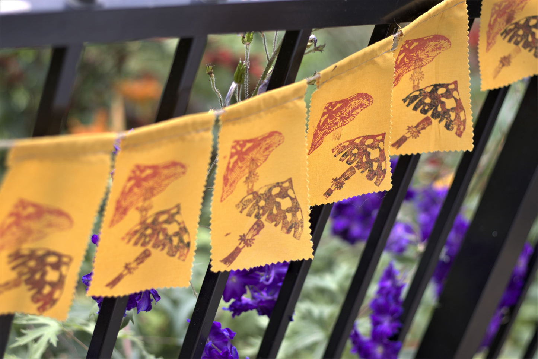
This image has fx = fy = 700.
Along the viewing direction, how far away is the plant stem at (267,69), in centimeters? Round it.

About 66 centimeters from the camera.

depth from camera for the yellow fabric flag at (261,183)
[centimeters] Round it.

Close to 61 centimeters.

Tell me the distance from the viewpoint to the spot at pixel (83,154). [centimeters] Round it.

Roughly 54 centimeters from the viewpoint.

